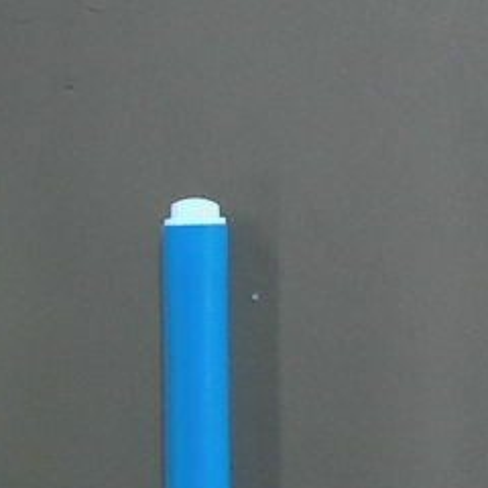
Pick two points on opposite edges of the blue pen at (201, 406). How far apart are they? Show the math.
True size ≈ 1.4 cm
Edge pixels: (165, 407), (226, 406)
Size in the image = √((226 − 165)² + (407 − 406)²) = 61 px
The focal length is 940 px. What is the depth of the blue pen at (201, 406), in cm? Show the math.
Depth = focal length × true size / size in the image = 940 × 1.4 / 61 = 21.6 cm
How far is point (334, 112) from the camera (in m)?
0.241
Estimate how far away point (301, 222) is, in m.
0.238
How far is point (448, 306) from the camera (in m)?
0.234
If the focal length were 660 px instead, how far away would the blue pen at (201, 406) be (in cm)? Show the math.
Depth = focal length × true size / size in the image = 660 × 1.4 / 61 = 15.1 cm
